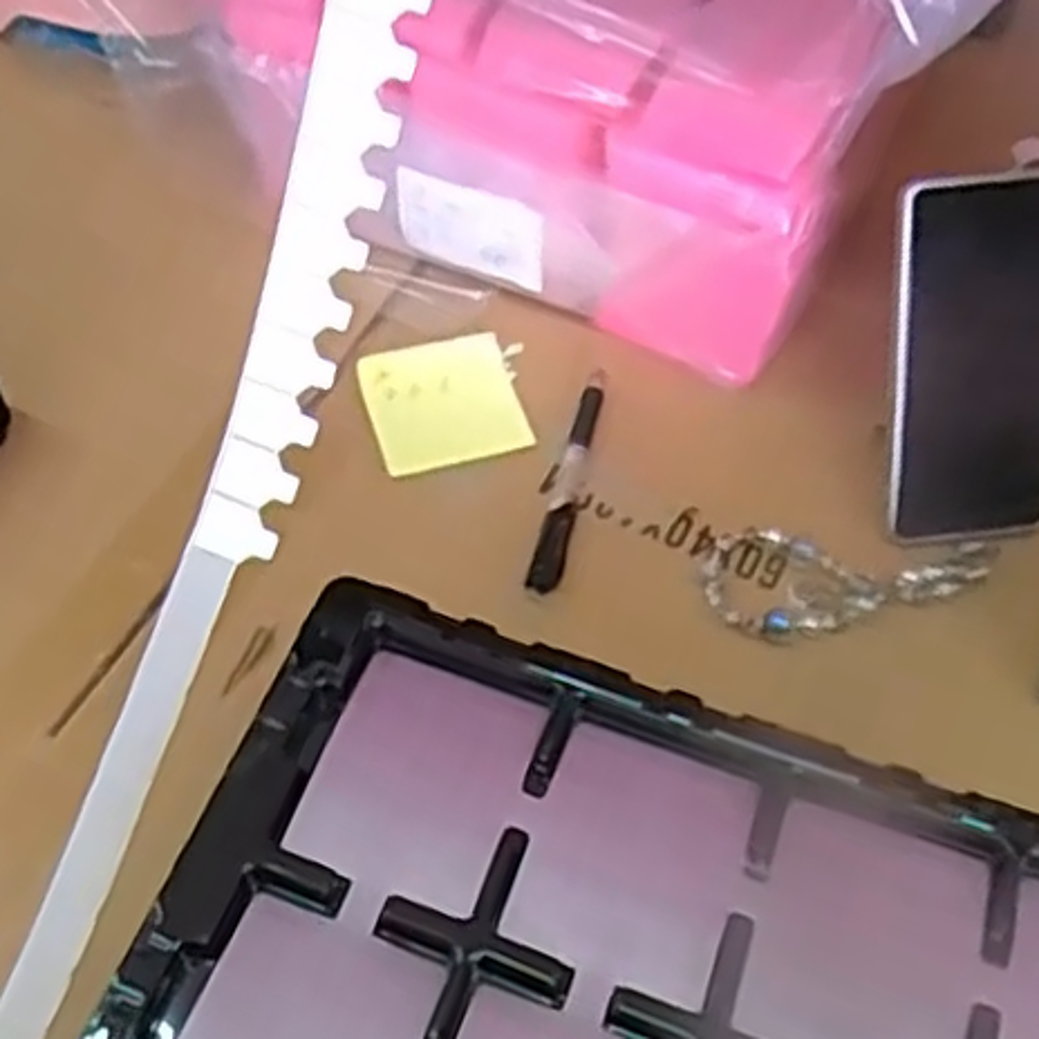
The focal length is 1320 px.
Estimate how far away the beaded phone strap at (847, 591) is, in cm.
60.2
